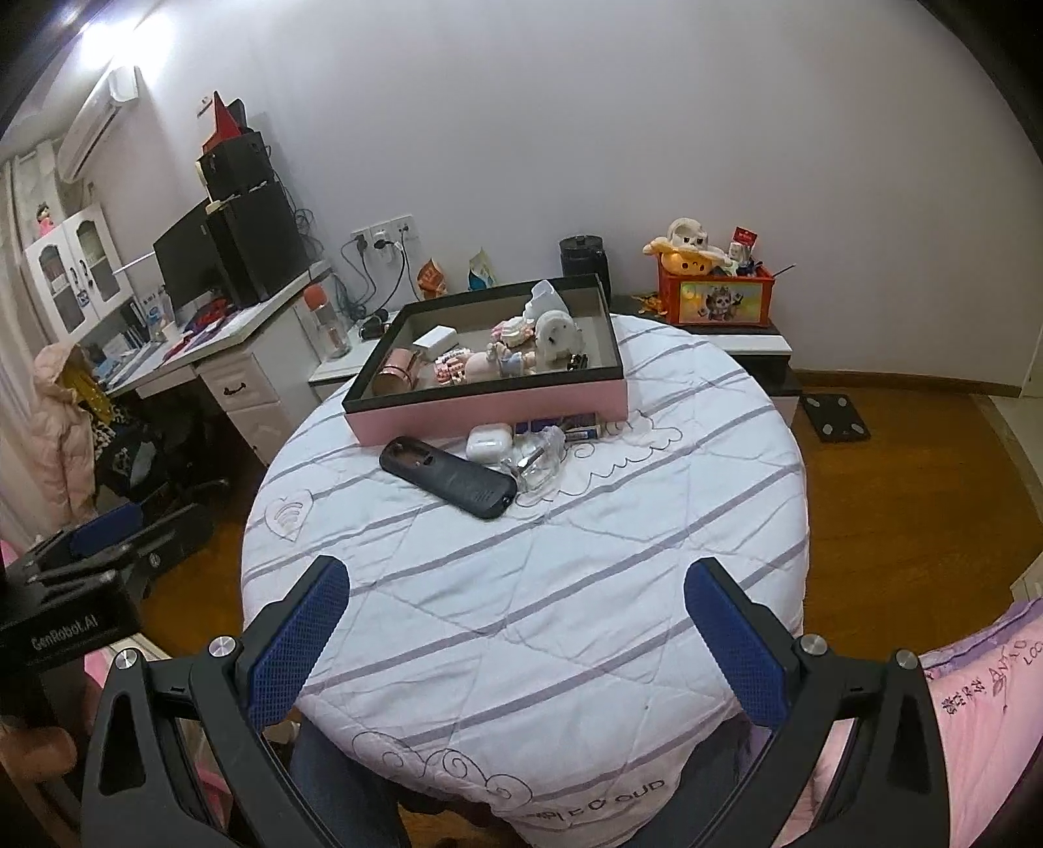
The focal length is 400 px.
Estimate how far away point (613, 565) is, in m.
0.27
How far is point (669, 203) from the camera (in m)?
1.00
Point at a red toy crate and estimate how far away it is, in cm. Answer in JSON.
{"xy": [736, 301], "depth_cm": 95.6}
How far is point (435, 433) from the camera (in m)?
0.40
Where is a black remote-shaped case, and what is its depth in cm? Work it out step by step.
Location: (472, 487)
Edge pixels: (439, 497), (455, 455)
Size in the image = √((455 - 439)² + (497 - 455)²) = 45 px
Actual size ≈ 4.1 cm
Distance from the camera = focal length · actual size / size in the image = 400 · 4.1 / 45 = 36.4 cm
